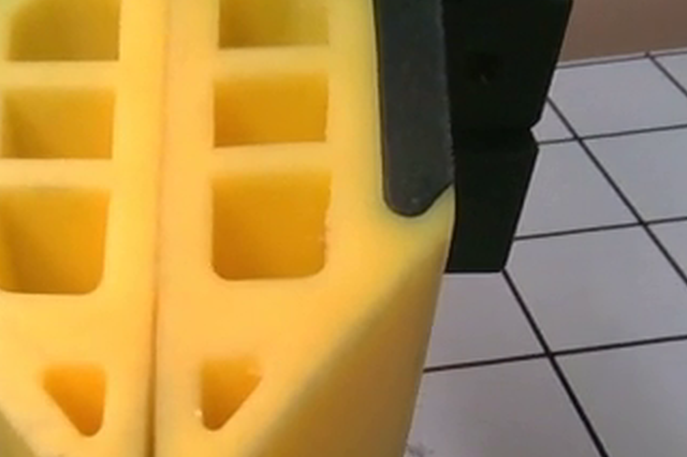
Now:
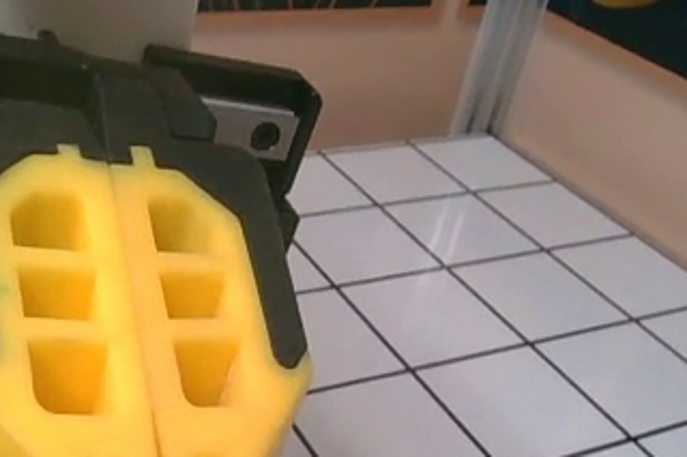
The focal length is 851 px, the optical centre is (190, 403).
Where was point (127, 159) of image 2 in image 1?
moved
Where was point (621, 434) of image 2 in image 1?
out of view
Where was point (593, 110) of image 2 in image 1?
out of view
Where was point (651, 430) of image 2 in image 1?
out of view
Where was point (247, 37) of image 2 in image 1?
out of view
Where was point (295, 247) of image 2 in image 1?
[599, 173]
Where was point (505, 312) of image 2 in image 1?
out of view
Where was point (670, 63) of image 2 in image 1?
out of view
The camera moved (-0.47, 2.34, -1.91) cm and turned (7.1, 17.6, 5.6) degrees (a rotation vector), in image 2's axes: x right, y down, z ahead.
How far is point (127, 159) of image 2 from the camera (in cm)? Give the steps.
Same point in image 1: it moved, so can't triangulate
Depth ≈ 12.3 cm
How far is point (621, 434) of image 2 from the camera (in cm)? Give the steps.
Same point in image 1: out of view, so can't triangulate
Depth ≈ 52.4 cm
